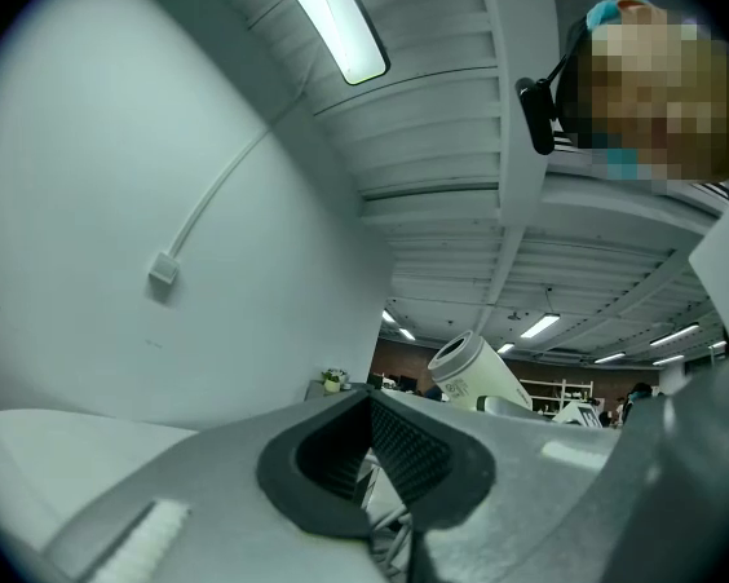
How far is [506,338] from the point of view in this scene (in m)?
3.942

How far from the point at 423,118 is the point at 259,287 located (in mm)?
1299

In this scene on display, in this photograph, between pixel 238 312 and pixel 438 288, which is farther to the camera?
pixel 438 288

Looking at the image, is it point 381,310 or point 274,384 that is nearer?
point 274,384

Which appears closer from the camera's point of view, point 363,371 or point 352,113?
point 352,113

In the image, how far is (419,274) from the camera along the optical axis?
8.590 ft

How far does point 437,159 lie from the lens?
1.114 m

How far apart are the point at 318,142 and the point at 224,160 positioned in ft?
2.232

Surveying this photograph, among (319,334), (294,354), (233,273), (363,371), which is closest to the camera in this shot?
(233,273)

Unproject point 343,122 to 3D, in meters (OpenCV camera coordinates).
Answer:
(-0.139, -1.091, 1.023)

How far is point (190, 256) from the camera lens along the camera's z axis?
1.941 feet

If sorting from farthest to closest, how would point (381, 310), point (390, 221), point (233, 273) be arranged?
point (381, 310), point (390, 221), point (233, 273)

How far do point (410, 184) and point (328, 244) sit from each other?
2.562 feet

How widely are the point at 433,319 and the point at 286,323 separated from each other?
3743 mm

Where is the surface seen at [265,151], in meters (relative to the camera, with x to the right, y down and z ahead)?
(-0.494, -0.698, 0.795)

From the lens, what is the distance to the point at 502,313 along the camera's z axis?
2.959m

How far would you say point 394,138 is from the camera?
1.064 m

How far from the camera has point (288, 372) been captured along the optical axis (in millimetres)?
1061

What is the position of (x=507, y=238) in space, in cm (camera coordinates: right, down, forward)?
(116.5, -43.6, 135.9)

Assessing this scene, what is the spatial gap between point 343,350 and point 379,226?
1253 mm

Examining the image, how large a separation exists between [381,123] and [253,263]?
1.106m

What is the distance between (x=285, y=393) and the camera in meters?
1.030

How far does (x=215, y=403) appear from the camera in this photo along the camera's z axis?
0.671 m
